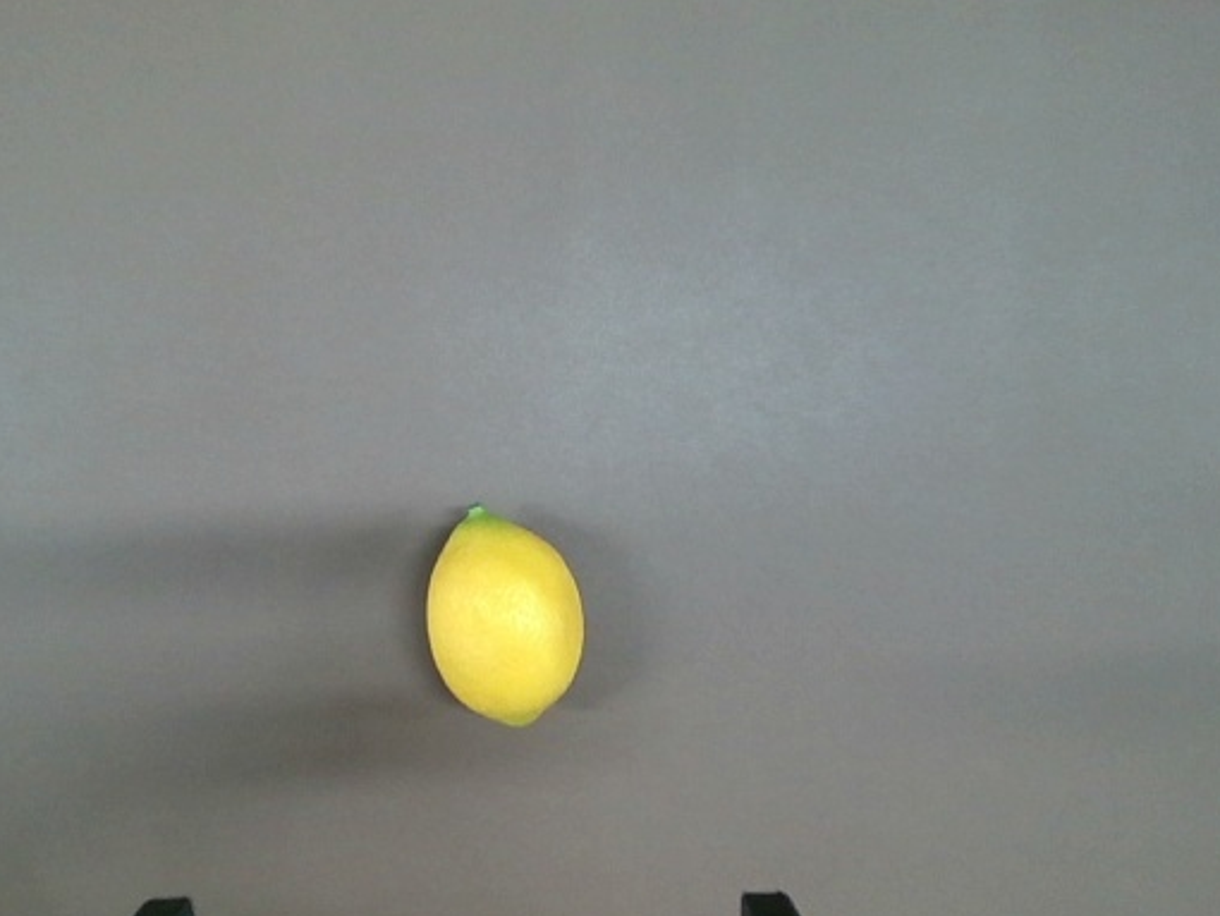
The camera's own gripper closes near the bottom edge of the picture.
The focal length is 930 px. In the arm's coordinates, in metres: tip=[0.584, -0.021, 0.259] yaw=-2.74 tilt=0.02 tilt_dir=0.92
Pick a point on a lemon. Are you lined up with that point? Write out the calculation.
Lemon: at (503, 603)
Going straight down, the gripper lands at: (507, 659)
Offset right in the picture ≈ 0.000 m
Offset up in the picture ≈ 0.022 m
Picture right, in the arm's axes = (cos(yaw), sin(yaw)) = (cos(-2.74), sin(-2.74)) = (-0.920, -0.391)
Picture up, in the arm's axes = (-sin(yaw), cos(yaw)) = (0.391, -0.920)
Move = offset right · picture right + offset up · picture up = 0.000 · (-0.920, -0.391) + 0.022 · (0.391, -0.920) = (0.009, -0.020) m
Goal = tip + move = (0.584, -0.021) + (0.009, -0.020) = (0.593, -0.041) m
Distance to move = √(0.009² + (-0.020)²) = 0.022 m
Lined up (within 0.02 m)? 0.022 ≥ 0.02, so no
